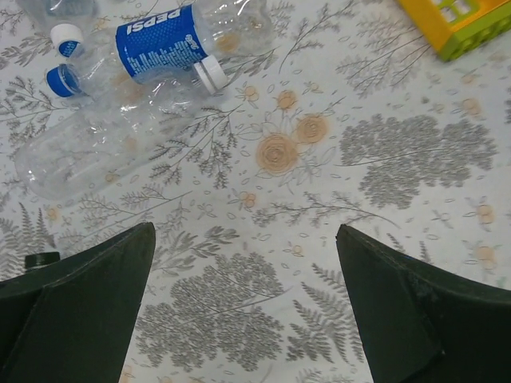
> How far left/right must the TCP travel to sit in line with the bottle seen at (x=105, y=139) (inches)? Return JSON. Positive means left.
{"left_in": 6.2}
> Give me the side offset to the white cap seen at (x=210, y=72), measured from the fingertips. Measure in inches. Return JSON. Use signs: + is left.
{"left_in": 1.4}
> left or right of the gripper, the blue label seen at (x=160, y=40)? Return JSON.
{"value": "left"}
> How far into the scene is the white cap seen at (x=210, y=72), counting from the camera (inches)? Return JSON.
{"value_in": 11.0}
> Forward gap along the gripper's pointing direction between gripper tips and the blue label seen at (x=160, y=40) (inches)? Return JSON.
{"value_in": 7.9}
